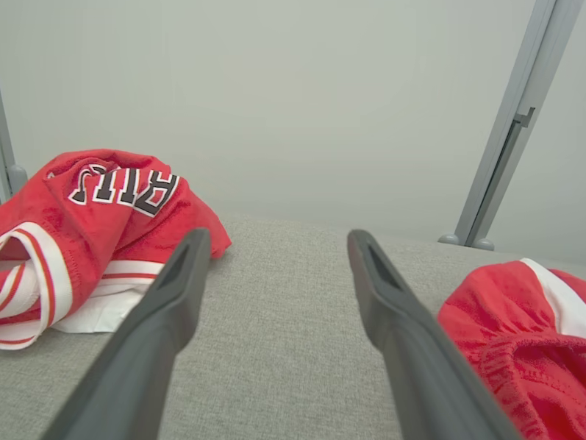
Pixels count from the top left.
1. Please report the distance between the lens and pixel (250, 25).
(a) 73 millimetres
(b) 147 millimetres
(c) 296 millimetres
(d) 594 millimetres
d
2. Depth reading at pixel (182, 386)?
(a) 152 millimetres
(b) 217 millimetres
b
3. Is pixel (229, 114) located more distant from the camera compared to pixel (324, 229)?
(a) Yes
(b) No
a
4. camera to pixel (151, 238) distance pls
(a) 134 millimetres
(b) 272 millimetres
b
